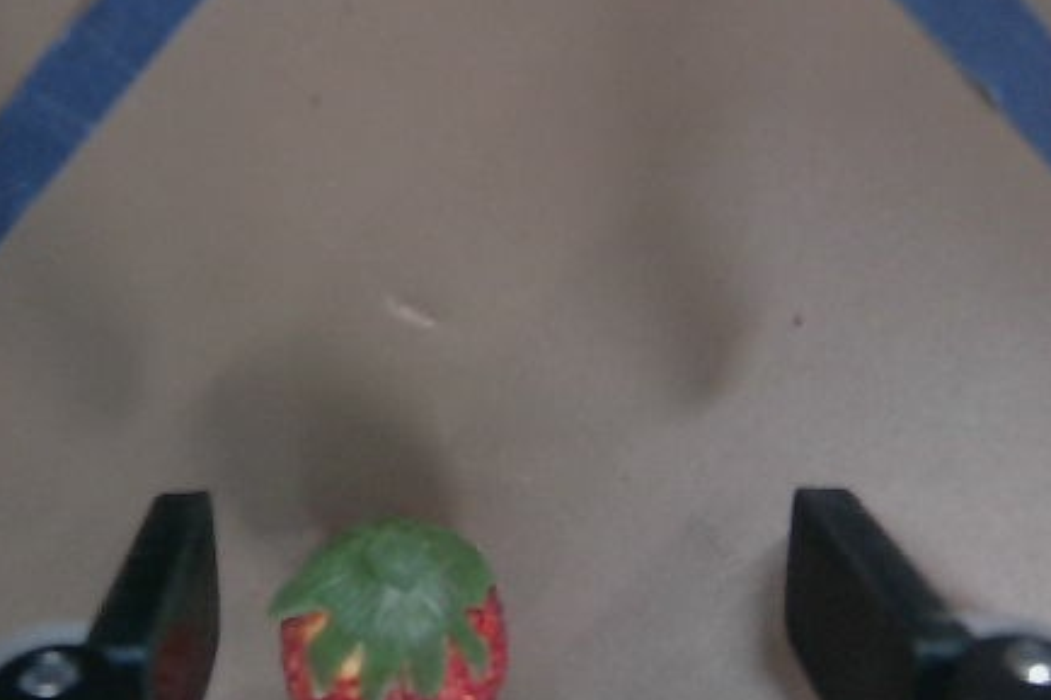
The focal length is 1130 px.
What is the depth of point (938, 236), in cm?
14.3
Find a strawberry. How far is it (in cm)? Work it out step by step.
Location: (391, 614)
Opposite edges: (284, 674), (503, 619)
Span in the image = √((503 − 284)² + (674 − 619)²) = 226 px
Physical span ≈ 3.0 cm
Depth = focal length × physical span / span in the image = 1130 × 3.0 / 226 = 15.0 cm
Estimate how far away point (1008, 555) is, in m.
0.167
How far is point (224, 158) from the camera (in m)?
0.138
